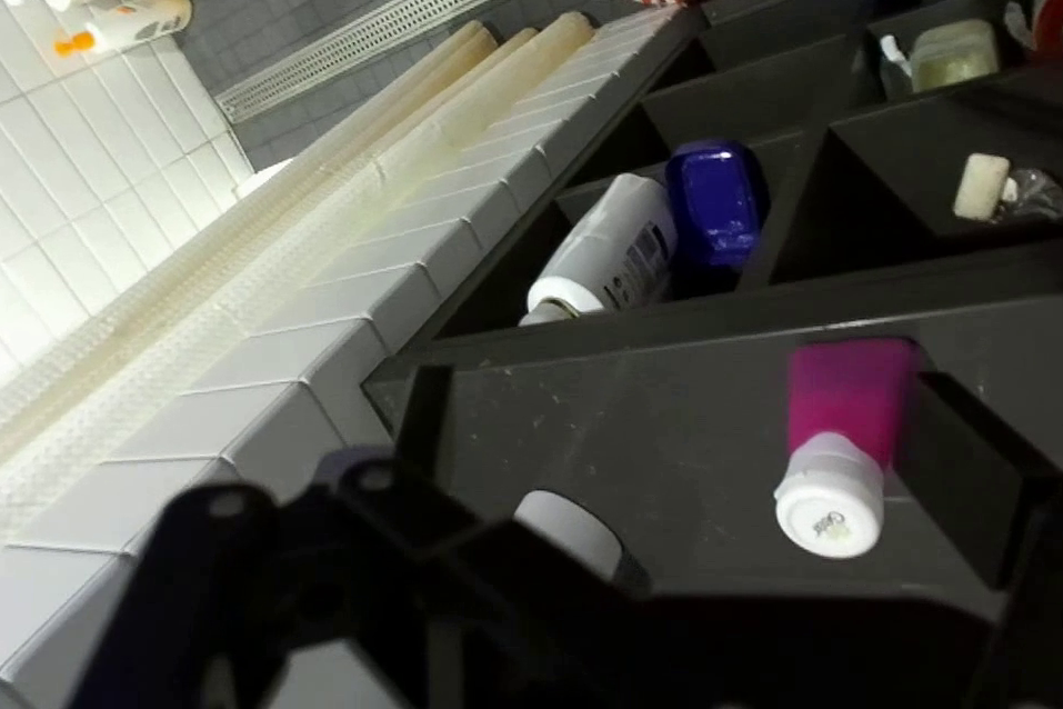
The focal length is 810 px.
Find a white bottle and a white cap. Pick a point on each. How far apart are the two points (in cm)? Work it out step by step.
White bottle: pixel (604, 271), depth ≈ 60.6 cm
White cap: pixel (832, 488), depth ≈ 30.5 cm
Gap in the image plane ≈ 11.1 cm
Depth gap = 60.6 - 30.5 = 30.1 cm
Straight-line distance = √(gap in the image plane² + depth gap²) = √(11.1² + 30.1²) = 32.1 cm
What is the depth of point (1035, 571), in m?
0.091
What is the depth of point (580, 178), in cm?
82.7
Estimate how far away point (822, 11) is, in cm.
104.5
